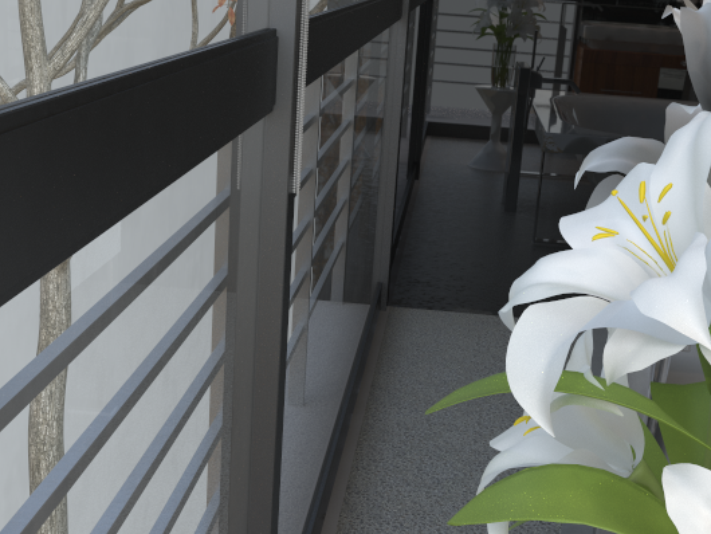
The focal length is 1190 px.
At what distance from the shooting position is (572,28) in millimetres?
3916

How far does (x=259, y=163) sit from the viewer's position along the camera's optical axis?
2.26 metres

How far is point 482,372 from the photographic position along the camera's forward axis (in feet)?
11.7

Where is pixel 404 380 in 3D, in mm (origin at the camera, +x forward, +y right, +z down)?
(3456, 143, 331)

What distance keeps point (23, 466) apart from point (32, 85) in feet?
22.3

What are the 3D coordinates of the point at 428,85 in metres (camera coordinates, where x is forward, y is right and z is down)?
(4.00, 0.24, -0.61)

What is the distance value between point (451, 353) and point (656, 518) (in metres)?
3.00

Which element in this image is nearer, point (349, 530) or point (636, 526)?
point (636, 526)

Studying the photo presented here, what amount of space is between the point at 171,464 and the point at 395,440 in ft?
5.70

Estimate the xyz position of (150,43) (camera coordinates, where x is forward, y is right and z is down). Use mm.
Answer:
(1521, -258, -282)

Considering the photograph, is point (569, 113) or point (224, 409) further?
point (569, 113)

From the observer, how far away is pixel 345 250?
365 cm

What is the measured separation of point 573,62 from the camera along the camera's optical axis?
394 centimetres

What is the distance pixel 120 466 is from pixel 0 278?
0.89m

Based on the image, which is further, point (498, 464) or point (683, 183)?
point (498, 464)

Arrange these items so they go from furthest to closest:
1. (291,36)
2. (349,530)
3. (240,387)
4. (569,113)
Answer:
(569,113)
(349,530)
(240,387)
(291,36)

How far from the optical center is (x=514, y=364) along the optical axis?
0.64m

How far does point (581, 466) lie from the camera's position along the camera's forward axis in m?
0.75

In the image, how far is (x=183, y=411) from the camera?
2358 millimetres

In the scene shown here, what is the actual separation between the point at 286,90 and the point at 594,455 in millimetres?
714

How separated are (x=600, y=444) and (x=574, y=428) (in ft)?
0.08

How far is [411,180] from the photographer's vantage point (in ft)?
13.4

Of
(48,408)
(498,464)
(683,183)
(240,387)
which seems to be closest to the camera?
(683,183)
